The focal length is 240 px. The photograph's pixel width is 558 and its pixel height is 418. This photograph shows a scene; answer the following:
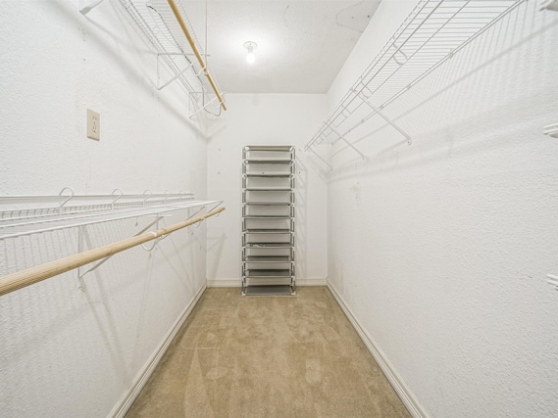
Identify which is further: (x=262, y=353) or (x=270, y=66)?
(x=270, y=66)

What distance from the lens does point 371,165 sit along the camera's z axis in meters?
1.69

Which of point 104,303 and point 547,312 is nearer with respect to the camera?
point 547,312

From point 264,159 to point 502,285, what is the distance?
2395 millimetres

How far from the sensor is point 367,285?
5.75ft

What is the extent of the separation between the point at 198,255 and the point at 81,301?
1681mm

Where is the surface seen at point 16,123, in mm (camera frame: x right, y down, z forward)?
(-738, -239, 627)

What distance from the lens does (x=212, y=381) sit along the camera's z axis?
137 cm

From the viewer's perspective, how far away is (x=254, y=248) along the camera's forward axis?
2.89 metres

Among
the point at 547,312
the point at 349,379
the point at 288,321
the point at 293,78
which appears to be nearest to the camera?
the point at 547,312

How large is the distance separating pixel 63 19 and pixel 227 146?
2.08 metres

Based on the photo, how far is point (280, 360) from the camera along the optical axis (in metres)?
1.57

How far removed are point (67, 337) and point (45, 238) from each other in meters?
0.37

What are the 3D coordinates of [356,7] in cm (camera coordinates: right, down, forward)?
(49, -130, 154)

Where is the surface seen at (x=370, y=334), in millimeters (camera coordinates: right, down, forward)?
(634, 880, 1693)

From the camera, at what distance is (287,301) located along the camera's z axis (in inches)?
98.0

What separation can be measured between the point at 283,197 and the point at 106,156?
2.05 meters

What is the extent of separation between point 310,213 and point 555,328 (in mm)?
2351

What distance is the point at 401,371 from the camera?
1302 mm

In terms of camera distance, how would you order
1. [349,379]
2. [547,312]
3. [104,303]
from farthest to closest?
[349,379] → [104,303] → [547,312]

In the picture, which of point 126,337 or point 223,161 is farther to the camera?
point 223,161

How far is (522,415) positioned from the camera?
701mm

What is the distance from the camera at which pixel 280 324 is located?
2.02m
